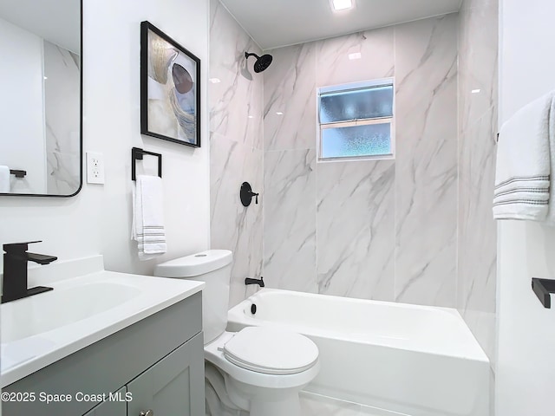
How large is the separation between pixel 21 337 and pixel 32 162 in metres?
0.55

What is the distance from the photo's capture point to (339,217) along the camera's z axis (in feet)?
7.92

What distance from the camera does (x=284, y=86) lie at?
255 cm

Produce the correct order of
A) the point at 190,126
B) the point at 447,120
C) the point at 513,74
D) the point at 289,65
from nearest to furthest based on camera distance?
the point at 513,74
the point at 190,126
the point at 447,120
the point at 289,65

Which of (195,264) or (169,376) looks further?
(195,264)

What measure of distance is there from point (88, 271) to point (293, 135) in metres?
1.89

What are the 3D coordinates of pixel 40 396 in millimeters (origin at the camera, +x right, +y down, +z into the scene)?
(-446, 355, 544)

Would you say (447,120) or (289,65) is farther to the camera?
(289,65)

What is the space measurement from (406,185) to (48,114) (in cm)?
219

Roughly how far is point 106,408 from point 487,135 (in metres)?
1.85

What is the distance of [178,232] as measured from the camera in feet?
5.32

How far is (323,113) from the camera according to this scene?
98.5 inches

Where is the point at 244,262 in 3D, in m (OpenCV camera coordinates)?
(-0.26, 0.44, 2.35)

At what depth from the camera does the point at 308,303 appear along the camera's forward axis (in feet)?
7.93

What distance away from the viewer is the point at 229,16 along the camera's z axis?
2100 millimetres

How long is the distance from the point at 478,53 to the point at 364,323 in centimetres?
192

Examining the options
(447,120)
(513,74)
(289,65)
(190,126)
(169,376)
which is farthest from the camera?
(289,65)

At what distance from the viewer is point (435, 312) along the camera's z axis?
6.83 ft

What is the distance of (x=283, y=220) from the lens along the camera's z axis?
2.58 metres

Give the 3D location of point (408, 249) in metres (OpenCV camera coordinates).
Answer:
(1.02, 0.32, 2.24)

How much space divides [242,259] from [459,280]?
1.61 meters

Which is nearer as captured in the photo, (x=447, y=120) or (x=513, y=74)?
(x=513, y=74)

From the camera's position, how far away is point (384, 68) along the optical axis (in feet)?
7.46
